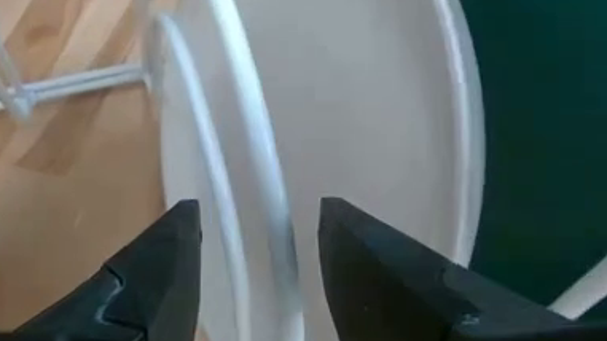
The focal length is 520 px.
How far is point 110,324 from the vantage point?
5.8cm

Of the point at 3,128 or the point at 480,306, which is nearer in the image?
the point at 480,306

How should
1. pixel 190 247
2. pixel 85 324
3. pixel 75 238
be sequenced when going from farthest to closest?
pixel 75 238
pixel 190 247
pixel 85 324

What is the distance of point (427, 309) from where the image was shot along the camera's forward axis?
6.7 cm

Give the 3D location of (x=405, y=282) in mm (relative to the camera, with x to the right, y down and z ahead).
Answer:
(13, 15, 74)

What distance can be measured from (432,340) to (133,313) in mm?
36

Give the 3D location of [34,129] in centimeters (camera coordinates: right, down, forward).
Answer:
(-16.1, -2.4, 28.9)

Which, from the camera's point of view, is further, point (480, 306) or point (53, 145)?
point (53, 145)

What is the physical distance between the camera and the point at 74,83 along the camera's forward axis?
1.018 feet

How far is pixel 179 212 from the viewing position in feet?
0.316

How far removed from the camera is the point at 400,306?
2.87 inches

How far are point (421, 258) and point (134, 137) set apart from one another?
247 millimetres

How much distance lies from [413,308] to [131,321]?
0.035m

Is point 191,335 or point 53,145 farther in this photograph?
point 53,145

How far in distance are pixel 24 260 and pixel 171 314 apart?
216 millimetres

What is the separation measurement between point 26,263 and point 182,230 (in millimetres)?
203

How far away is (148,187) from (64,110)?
7.8cm

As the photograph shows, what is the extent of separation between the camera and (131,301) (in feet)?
0.208

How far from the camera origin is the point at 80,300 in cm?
6.3

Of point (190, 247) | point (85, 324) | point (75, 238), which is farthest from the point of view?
point (75, 238)

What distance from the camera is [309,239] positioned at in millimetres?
173

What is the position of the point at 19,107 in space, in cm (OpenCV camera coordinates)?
(-17.4, -3.8, 29.6)

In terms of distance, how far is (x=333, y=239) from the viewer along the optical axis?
9.7 cm
